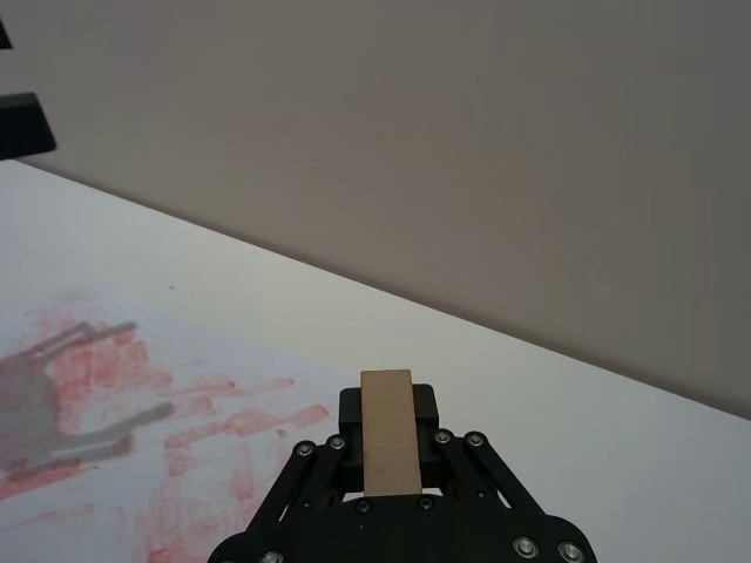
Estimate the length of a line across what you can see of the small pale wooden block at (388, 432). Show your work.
True size ≈ 1.6 cm
Edges: (362, 433), (415, 431)
Size in the image = √((415 - 362)² + (433 - 431)²) = 53 px
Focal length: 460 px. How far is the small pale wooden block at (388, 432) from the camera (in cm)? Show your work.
Distance from the camera = focal length × true size / size in the image = 460 × 1.6 / 53 = 13.9 cm
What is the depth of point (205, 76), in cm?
34.9
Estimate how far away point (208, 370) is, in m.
0.305
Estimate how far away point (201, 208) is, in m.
0.429
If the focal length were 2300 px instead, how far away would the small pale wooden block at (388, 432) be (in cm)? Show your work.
Distance from the camera = focal length × true size / size in the image = 2300 × 1.6 / 53 = 69.4 cm
